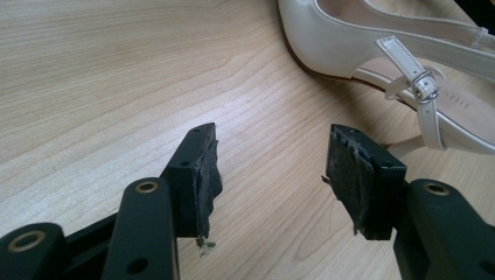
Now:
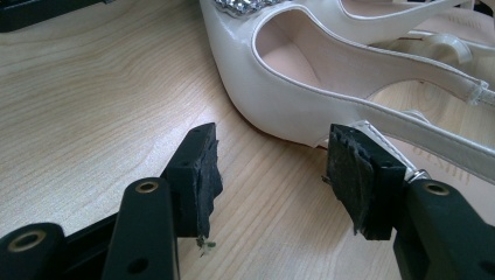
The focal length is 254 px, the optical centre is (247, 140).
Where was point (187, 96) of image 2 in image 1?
[256, 35]
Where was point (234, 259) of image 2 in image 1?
[279, 144]
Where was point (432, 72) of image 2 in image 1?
[448, 29]
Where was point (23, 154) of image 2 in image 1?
[152, 39]
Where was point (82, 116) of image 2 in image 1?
[187, 27]
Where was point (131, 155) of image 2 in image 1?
[216, 60]
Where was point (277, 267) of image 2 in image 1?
[309, 160]
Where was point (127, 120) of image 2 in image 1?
[216, 38]
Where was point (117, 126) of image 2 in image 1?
[209, 40]
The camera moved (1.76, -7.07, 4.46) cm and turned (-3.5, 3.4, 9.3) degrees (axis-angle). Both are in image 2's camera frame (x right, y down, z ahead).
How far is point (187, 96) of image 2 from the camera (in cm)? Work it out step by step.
Match in image 1: (256, 35)
Lens distortion: small
With the camera's turn undone = (256, 35) rotated by (3.5, -3.4, -9.3) degrees = (222, 17)
Parallax in y = 17 - 96 = -79 px
Pixels from centre = 17 - 140 = -123 px
Depth = (focal length * move down - pixels from centre * move ahead) / parallax = (254 * (-7.07) - (-123) * 4.46) / (-79) = (-1795.78 - (-548.58)) / (-79) = -1247.2 / (-79) = 15.8 cm
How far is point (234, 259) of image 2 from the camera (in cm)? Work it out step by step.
Match in image 1: (279, 144)
Lens distortion: small
With the camera's turn undone = (279, 144) rotated by (3.5, -3.4, -9.3) degrees = (263, 125)
Parallax in y = 125 - 259 = -134 px
Pixels from centre = 125 - 140 = -15 px
Depth = (focal length * move down - pixels from centre * move ahead) / parallax = (254 * (-7.07) - (-15) * 4.46) / (-134) = (-1795.78 - (-66.9)) / (-134) = -1728.88 / (-134) = 12.9 cm
